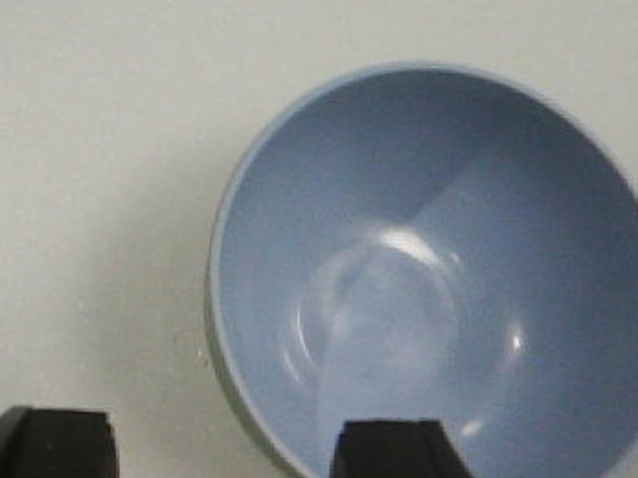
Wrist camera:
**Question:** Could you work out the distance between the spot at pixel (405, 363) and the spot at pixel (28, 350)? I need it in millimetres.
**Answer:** 128

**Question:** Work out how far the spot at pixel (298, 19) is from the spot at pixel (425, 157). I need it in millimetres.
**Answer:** 90

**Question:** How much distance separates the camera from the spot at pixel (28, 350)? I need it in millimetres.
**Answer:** 302

